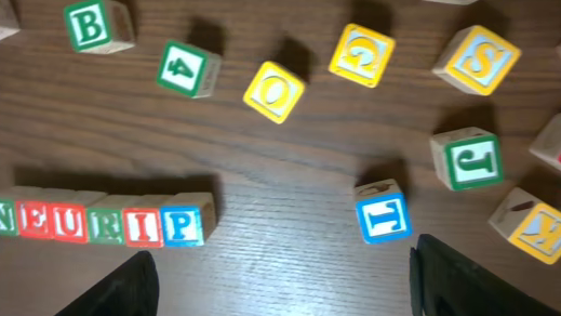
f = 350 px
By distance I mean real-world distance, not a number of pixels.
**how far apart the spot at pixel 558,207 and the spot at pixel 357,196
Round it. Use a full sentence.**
The spot at pixel 558,207 and the spot at pixel 357,196 are 14cm apart.

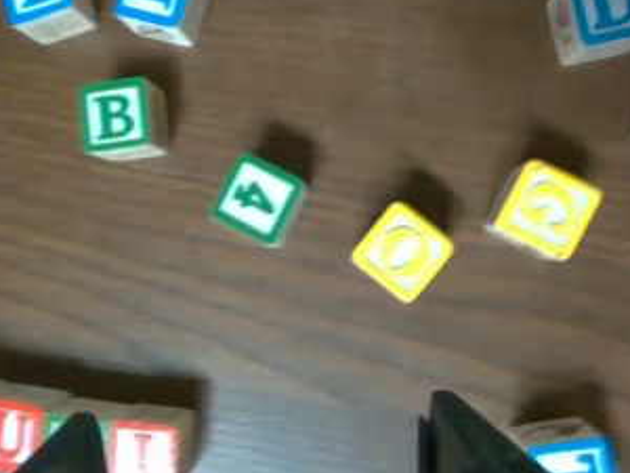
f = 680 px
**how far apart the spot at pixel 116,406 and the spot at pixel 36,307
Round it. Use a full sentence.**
The spot at pixel 116,406 and the spot at pixel 36,307 are 6cm apart.

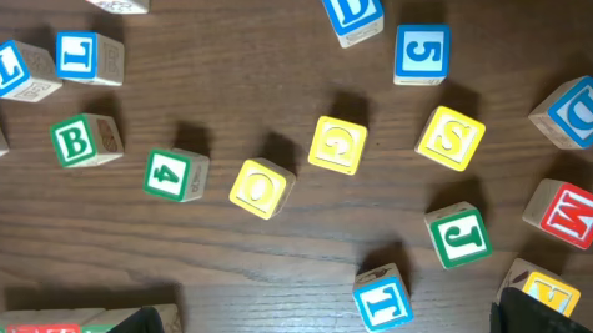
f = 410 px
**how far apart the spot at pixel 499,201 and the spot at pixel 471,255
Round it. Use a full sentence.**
The spot at pixel 499,201 and the spot at pixel 471,255 are 5cm apart.

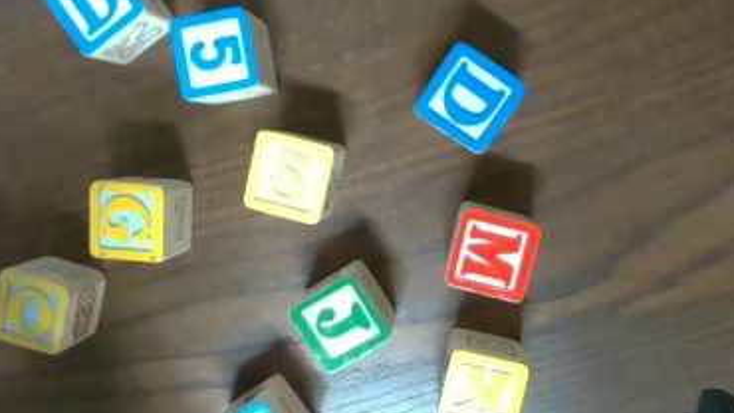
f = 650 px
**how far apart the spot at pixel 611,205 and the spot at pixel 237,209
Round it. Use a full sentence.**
The spot at pixel 611,205 and the spot at pixel 237,209 are 16cm apart.

